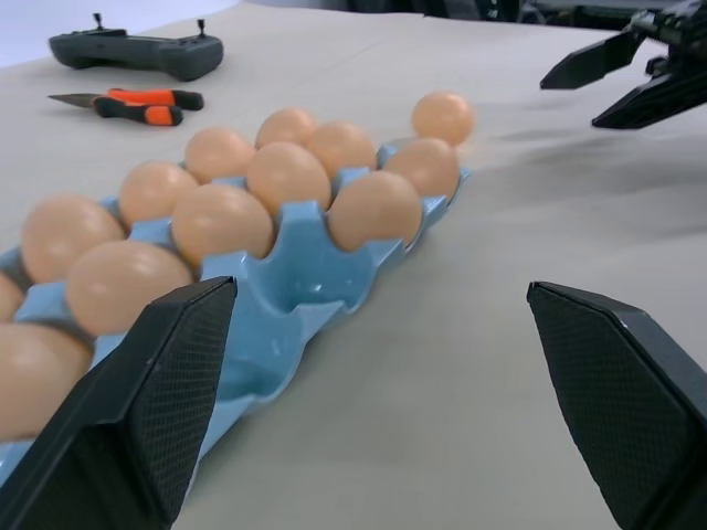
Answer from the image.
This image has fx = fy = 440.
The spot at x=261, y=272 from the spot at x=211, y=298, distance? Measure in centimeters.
around 9.4 cm

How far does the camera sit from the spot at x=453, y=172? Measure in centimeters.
around 22.4 cm

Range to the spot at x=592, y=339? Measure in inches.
around 3.0 in

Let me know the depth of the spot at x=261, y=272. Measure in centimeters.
around 18.1 cm

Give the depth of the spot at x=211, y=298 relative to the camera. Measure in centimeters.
around 8.7 cm

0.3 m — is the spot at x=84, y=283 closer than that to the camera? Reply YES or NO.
YES

